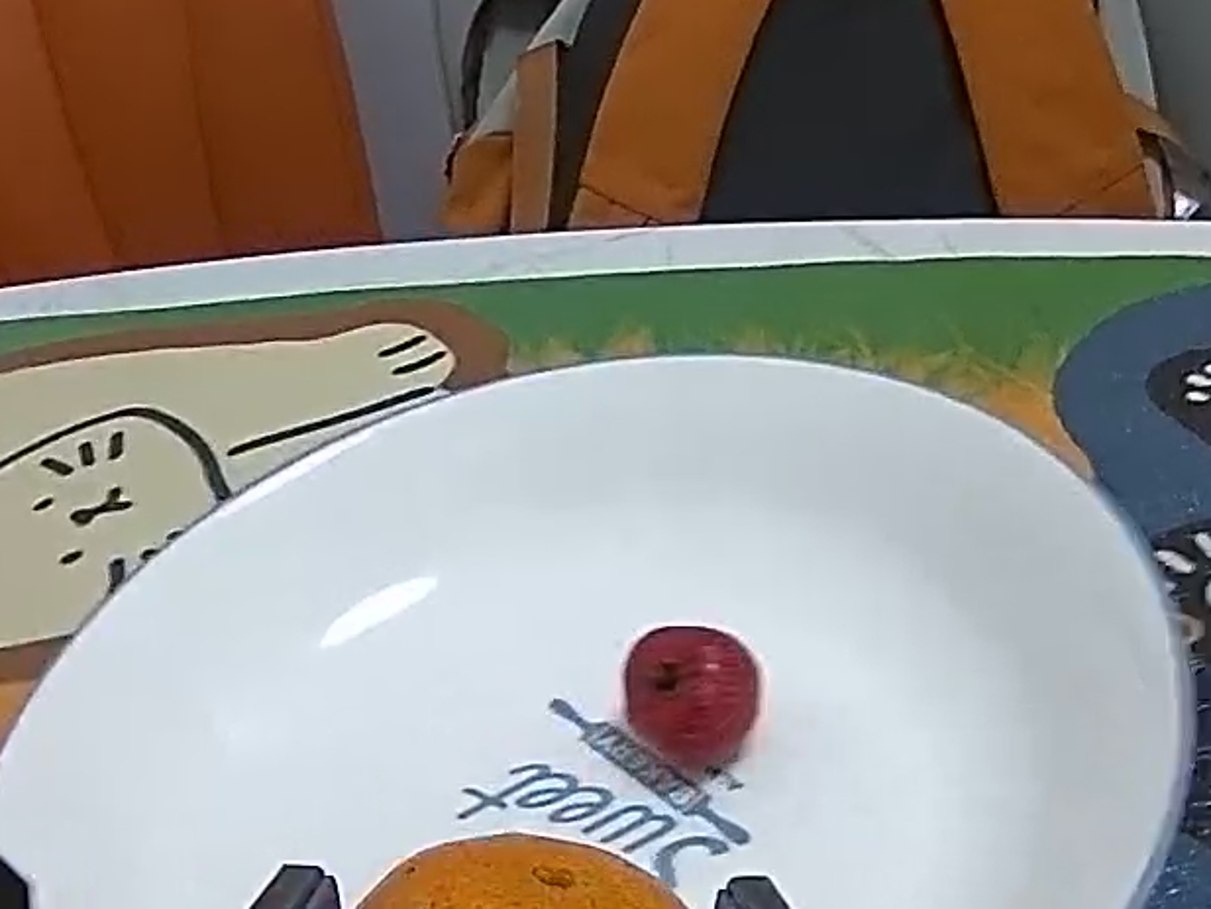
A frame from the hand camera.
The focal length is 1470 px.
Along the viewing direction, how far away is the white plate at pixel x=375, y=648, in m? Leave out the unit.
0.298

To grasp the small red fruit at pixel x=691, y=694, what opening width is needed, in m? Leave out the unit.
0.023

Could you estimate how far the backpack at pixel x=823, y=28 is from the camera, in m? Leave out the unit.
0.633

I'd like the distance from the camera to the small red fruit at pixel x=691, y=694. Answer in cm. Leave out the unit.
24.9

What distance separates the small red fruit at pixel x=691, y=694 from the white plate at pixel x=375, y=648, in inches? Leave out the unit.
3.0

